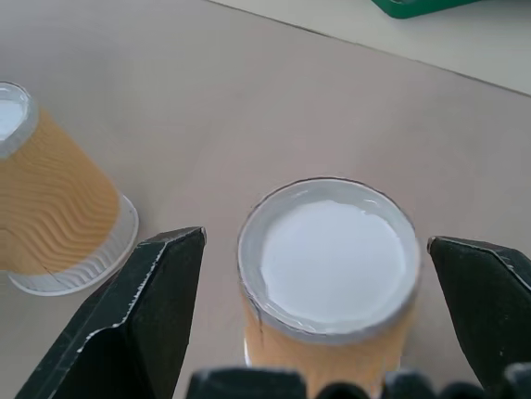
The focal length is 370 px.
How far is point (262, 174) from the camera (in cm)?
24.0
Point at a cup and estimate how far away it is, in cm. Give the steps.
Location: (328, 250)
Edge pixels: (242, 290), (416, 285)
Apparent size = √((416 - 242)² + (290 - 285)²) = 174 px
Actual size ≈ 4.8 cm
Depth = focal length · actual size / apparent size = 370 · 4.8 / 174 = 10.2 cm
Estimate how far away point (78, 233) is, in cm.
18.2
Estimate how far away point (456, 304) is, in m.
0.090
